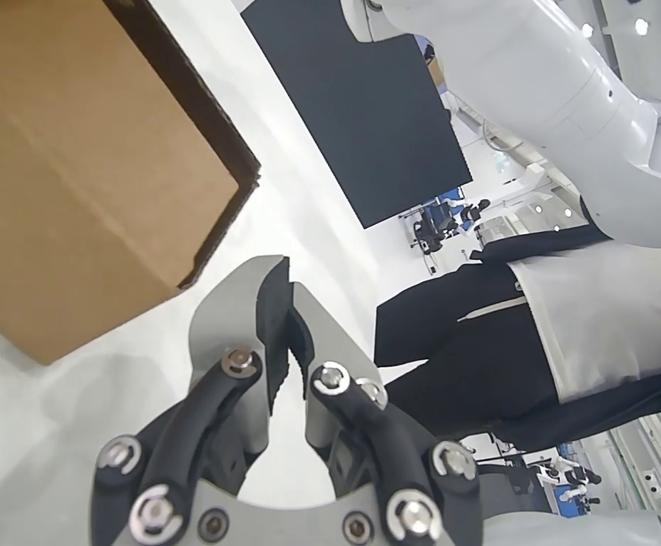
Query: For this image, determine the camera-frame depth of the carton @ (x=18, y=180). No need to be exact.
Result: 7 cm
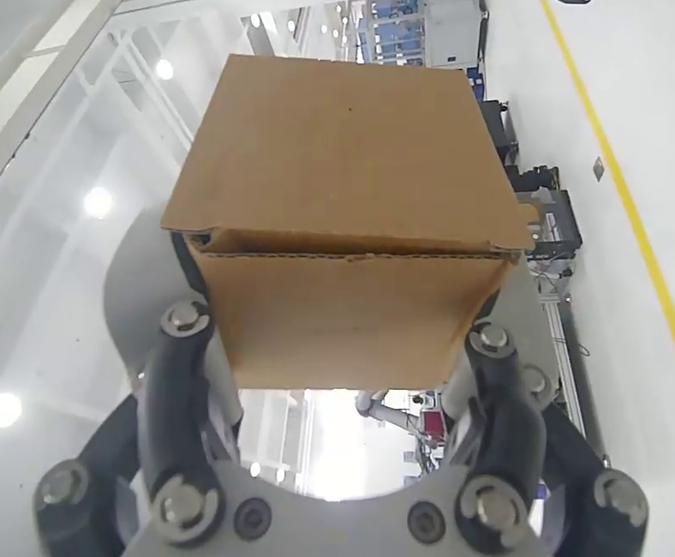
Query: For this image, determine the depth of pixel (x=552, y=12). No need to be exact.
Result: 283 cm
